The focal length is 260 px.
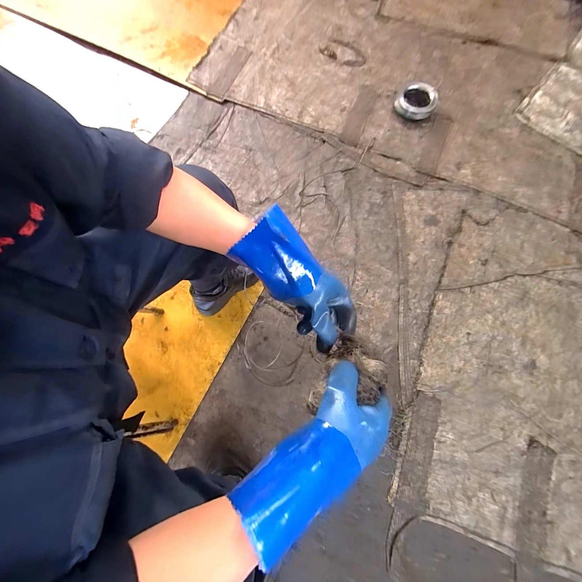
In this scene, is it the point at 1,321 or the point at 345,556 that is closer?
the point at 1,321

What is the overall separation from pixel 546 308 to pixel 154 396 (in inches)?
48.12

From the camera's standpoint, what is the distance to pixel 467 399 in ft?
2.489

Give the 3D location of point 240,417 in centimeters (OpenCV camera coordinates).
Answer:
(-14.2, 36.0, 74.6)

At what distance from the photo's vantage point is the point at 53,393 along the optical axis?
8.18 inches

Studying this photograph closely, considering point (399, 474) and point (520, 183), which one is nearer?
point (399, 474)

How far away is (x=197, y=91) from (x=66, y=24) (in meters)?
0.888

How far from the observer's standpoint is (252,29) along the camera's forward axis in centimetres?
115.3

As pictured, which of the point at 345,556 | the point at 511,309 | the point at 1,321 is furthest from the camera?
the point at 511,309

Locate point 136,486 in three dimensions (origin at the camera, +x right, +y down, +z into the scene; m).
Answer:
(-0.188, 0.239, 0.319)

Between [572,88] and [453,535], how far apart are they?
64.84 inches

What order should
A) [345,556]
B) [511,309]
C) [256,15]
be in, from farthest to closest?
1. [256,15]
2. [511,309]
3. [345,556]

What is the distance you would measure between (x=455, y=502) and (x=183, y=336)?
34.47 inches

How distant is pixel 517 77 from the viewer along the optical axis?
1.056 m

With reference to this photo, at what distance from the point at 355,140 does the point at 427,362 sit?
81.7cm

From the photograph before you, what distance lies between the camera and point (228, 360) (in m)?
0.780

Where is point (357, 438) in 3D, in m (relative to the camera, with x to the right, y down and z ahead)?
(0.069, 0.154, 0.274)

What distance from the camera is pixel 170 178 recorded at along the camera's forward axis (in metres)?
0.309

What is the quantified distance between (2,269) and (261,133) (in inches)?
37.61

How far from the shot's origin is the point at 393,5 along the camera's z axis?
115.0 cm

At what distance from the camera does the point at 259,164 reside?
0.957 meters

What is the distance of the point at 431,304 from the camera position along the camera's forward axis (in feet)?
2.712

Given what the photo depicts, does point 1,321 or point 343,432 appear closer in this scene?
point 1,321
